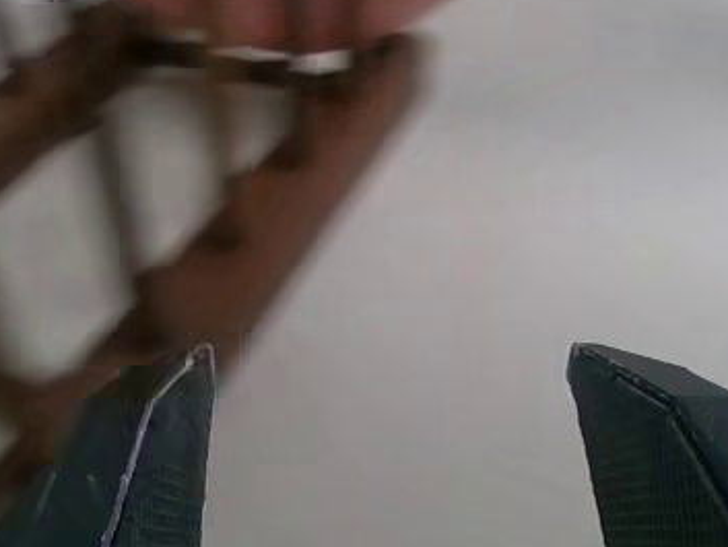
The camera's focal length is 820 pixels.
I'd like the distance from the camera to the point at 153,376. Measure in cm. Its depth is about 8.4cm.
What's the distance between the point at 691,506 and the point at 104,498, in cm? My estimate is 5.1cm.
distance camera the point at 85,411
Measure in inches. Close to 3.0in.
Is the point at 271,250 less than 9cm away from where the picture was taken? no
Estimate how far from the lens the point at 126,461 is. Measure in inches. It's about 2.7in away.
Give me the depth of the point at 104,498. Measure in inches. 2.6in.
